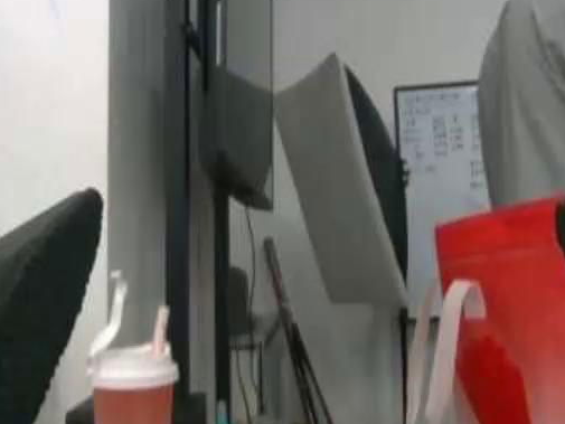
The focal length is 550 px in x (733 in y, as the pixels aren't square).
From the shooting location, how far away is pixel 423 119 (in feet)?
9.187

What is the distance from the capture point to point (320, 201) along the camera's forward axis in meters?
2.055

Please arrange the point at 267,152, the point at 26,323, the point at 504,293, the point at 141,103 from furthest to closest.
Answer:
the point at 267,152 > the point at 141,103 > the point at 504,293 > the point at 26,323

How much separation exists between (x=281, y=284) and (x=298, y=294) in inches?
12.47

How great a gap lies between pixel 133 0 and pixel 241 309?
1137 mm

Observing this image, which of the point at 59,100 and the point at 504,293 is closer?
the point at 504,293

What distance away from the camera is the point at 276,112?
2.095 meters

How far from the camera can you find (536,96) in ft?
3.893

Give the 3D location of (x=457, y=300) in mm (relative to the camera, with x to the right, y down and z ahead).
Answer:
(139, 53, 435)

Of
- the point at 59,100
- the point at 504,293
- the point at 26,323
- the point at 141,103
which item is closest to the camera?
the point at 26,323

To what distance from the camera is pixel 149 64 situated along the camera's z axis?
3.853ft

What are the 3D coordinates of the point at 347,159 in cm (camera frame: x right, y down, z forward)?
(21.7, -13.4, 182.8)

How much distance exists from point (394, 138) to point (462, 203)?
430 millimetres

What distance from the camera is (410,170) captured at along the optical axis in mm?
2816

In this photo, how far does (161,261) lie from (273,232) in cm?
195.5

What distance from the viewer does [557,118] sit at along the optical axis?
116.1 centimetres

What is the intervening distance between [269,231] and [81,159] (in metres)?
2.208

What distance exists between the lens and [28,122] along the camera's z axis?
976 mm

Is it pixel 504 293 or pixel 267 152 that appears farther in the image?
pixel 267 152

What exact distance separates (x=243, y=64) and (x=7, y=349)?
109.0cm

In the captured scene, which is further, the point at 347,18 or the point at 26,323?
the point at 347,18

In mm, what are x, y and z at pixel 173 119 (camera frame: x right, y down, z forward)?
(-216, -140, 1084)

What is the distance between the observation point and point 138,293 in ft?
3.535
